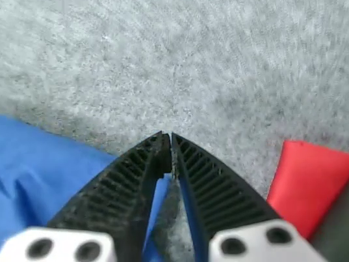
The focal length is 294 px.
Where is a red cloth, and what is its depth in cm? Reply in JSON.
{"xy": [313, 174], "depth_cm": 14.9}
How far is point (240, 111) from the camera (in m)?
0.160
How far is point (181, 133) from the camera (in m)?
0.161
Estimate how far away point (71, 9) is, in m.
0.155
